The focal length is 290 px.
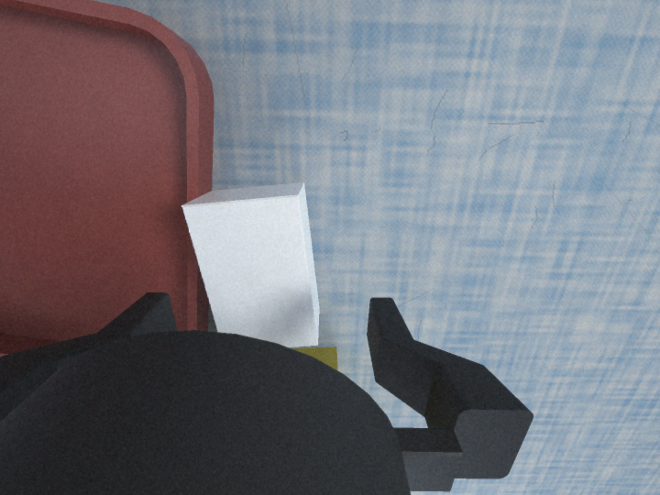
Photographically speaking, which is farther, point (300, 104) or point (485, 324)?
point (485, 324)

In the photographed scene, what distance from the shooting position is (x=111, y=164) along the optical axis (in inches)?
6.10

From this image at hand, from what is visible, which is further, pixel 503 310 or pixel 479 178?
pixel 503 310

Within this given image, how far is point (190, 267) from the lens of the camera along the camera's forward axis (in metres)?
0.160

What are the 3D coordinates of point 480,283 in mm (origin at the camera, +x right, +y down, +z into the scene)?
(99, 24, 188)

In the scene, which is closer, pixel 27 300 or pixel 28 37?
pixel 28 37

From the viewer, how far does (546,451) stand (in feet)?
0.821

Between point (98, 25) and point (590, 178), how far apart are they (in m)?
0.265

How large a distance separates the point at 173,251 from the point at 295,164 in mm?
91

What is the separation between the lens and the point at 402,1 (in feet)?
0.436

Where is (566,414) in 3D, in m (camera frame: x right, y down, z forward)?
(0.193, 0.137, 0.234)

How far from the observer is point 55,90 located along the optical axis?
0.465 ft

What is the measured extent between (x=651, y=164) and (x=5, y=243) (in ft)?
1.237

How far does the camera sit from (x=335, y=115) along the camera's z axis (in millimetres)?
150

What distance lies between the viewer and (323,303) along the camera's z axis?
0.631ft

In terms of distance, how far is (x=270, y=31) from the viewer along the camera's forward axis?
13.6 centimetres

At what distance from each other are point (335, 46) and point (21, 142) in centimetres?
17.1
